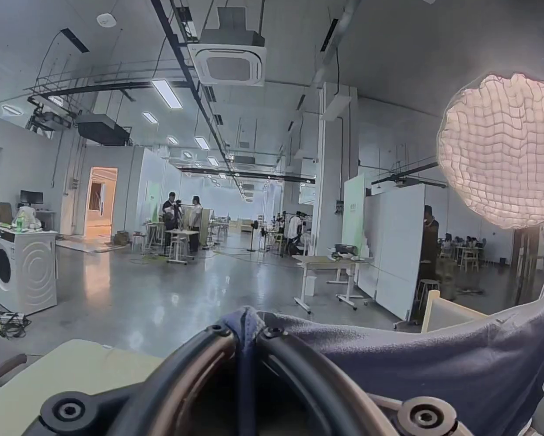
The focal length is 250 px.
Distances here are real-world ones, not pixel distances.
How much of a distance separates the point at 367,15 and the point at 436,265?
494.1 centimetres

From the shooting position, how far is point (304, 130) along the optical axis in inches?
285.44

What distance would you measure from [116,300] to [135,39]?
17.777 ft

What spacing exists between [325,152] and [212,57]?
4149 mm

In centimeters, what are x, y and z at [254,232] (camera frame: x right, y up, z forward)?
(-49.8, -41.6, 699.2)

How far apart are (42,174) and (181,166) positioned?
4369mm

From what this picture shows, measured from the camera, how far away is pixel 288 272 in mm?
5566

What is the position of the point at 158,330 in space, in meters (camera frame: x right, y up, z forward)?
(-1.131, -1.158, 2.186)

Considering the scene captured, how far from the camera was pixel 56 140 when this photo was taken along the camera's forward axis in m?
5.232

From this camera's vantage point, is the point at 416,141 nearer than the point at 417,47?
No

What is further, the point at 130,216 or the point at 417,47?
the point at 130,216

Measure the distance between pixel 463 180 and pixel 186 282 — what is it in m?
4.099

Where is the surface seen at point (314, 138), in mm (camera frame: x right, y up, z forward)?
(1297, 2380, 7217)

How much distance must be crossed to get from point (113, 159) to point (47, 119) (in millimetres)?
2372

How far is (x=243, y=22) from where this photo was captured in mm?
4004

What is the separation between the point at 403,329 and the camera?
2.593m

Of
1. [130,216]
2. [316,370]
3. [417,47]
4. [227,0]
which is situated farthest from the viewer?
[130,216]

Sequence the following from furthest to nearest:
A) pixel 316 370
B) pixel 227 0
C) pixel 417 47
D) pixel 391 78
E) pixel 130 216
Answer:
pixel 130 216 > pixel 391 78 > pixel 417 47 > pixel 227 0 > pixel 316 370

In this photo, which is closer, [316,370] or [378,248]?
[316,370]

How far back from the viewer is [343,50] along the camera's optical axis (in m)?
4.625

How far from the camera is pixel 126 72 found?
15.805ft

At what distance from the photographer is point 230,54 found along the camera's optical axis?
8.923 feet

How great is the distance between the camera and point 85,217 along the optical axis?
6.009m
